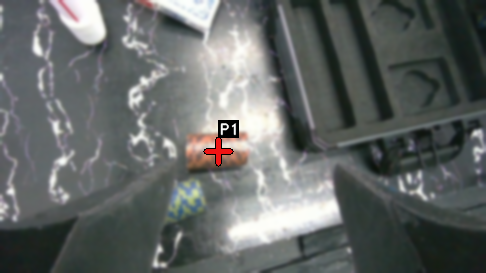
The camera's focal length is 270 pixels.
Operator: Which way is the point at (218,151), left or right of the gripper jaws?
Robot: left
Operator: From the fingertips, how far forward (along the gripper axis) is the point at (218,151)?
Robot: roughly 3.5 inches
